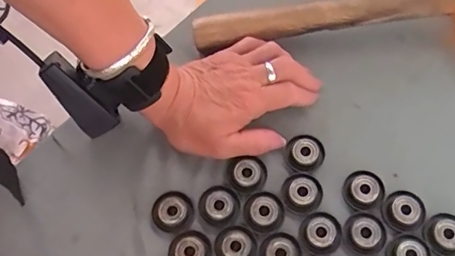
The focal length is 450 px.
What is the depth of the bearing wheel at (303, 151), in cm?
36.7
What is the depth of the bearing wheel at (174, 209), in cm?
34.5
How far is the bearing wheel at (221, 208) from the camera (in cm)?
35.0
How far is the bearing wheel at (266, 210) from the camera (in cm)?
34.8
